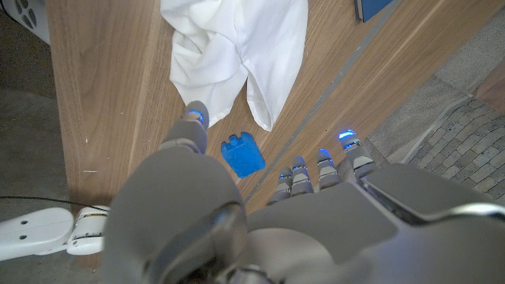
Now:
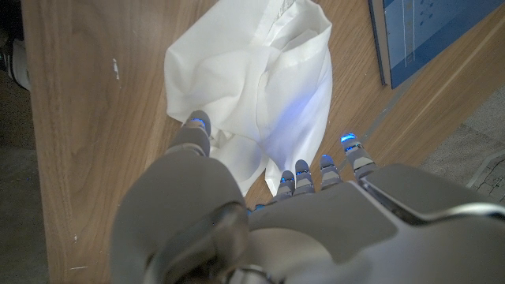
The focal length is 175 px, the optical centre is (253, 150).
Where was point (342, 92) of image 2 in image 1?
[319, 23]
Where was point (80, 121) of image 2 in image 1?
[86, 20]
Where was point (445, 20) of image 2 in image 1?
out of view
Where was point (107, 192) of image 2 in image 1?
[111, 98]
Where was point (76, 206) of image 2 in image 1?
[85, 108]
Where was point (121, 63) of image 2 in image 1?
out of view
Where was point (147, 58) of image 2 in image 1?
out of view
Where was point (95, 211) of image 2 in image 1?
[102, 116]
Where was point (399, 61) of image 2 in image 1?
out of view
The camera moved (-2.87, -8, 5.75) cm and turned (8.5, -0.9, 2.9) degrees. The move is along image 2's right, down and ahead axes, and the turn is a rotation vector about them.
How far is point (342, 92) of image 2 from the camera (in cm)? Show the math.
Match in image 1: (319, 23)
Lens distortion: small, but non-square pixels can throw off triangulation
Estimated depth ~ 27.5 cm
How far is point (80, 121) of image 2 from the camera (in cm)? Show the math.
Match in image 1: (86, 20)
Lens distortion: small, but non-square pixels can throw off triangulation
Estimated depth ~ 19.6 cm
